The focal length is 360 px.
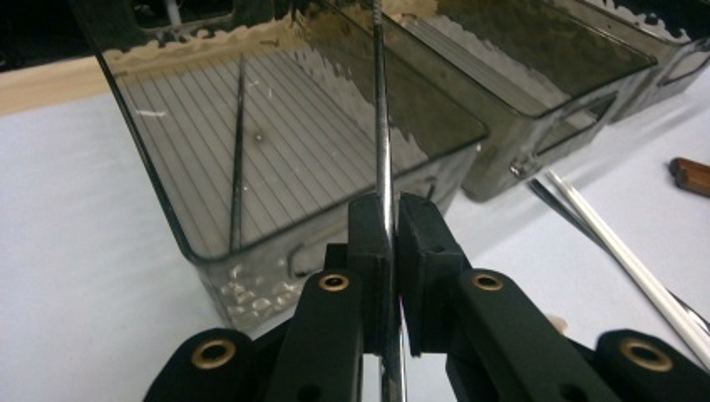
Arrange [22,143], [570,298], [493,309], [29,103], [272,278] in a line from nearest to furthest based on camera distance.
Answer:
[493,309] → [272,278] → [570,298] → [22,143] → [29,103]

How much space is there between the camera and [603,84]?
0.231 meters

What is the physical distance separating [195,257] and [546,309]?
196 millimetres

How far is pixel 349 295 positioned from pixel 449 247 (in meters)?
0.025

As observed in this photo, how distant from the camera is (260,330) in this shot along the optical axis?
7.41 inches

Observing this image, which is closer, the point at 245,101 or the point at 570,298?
the point at 570,298

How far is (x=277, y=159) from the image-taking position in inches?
10.22

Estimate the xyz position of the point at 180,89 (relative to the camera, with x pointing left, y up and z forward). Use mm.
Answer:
(143, 91, 296)

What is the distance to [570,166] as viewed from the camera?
295 mm

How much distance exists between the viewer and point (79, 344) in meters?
0.174

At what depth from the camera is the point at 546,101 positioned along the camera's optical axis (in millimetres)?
341

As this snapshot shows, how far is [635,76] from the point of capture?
0.820 ft

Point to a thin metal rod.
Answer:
[382, 126]

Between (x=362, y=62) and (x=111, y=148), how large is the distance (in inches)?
7.30

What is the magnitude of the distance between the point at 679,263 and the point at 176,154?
35.4 centimetres

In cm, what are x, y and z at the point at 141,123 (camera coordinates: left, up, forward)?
(15.9, 5.8, 26.9)

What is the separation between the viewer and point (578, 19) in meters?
0.307

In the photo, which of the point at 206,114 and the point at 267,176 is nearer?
the point at 267,176
